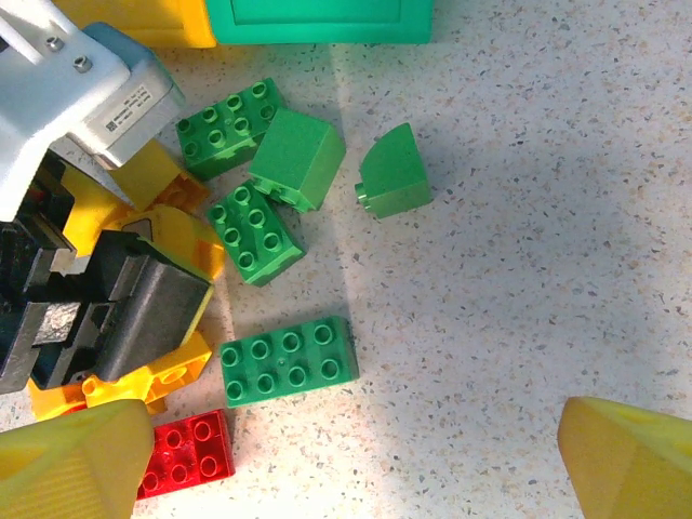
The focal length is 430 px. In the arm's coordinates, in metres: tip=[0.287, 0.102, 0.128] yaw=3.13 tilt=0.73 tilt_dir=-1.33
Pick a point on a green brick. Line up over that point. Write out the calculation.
Green brick: pixel (287, 362)
Spot straight below the gripper: (407, 392)
Error right in the image: about -0.054 m
Error up in the image: about 0.014 m
Image right, in the arm's axes = (cos(yaw), sin(yaw)) = (cos(3.13), sin(3.13)) = (-1.000, 0.012)
Image up, in the arm's axes = (-sin(yaw), cos(yaw)) = (-0.012, -1.000)
Move = error right * image right + error up * image up = -0.054 * (-1.000, 0.012) + 0.014 * (-0.012, -1.000) = (0.054, -0.015) m
Goal = tip + move = (0.287, 0.102) + (0.054, -0.015) = (0.341, 0.087) m
Distance to move = sqrt(0.054^2 + (-0.015)^2) = 0.056 m
Lined up before the move (within 0.02 m)? 0.056 >= 0.02, so no
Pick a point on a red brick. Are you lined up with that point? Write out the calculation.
Red brick: pixel (188, 454)
Spot straight below the gripper: (407, 392)
Error right in the image: about -0.106 m
Error up in the image: about -0.029 m
Image right, in the arm's axes = (cos(yaw), sin(yaw)) = (cos(3.13), sin(3.13)) = (-1.000, 0.012)
Image up, in the arm's axes = (-sin(yaw), cos(yaw)) = (-0.012, -1.000)
Move = error right * image right + error up * image up = -0.106 * (-1.000, 0.012) + (-0.029) * (-0.012, -1.000) = (0.106, 0.028) m
Goal = tip + move = (0.287, 0.102) + (0.106, 0.028) = (0.393, 0.130) m
Distance to move = sqrt(0.106^2 + 0.028^2) = 0.110 m
Lined up (within 0.02 m)? 0.110 >= 0.02, so no
